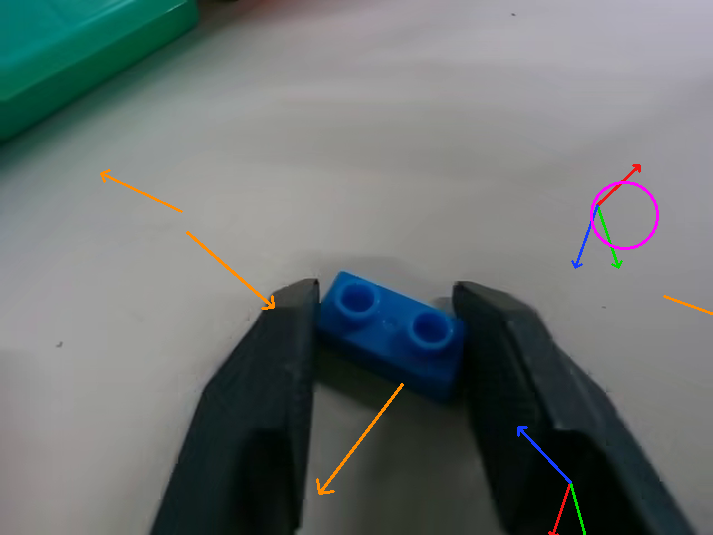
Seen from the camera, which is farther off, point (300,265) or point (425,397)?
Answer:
Point (300,265).
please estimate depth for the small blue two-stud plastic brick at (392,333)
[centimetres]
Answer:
About 9.5 centimeters.
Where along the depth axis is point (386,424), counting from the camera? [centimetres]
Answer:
About 8.7 centimeters.
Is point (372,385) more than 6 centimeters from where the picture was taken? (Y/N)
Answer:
Y.
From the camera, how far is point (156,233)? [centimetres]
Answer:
About 12.5 centimeters.
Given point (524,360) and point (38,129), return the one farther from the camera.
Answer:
Point (38,129).
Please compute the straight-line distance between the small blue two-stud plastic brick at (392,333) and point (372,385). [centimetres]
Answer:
About 1.2 centimeters.
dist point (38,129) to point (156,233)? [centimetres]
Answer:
About 7.6 centimeters.
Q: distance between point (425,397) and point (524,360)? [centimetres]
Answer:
About 2.4 centimeters.
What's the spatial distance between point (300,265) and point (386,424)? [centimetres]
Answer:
About 4.3 centimeters.
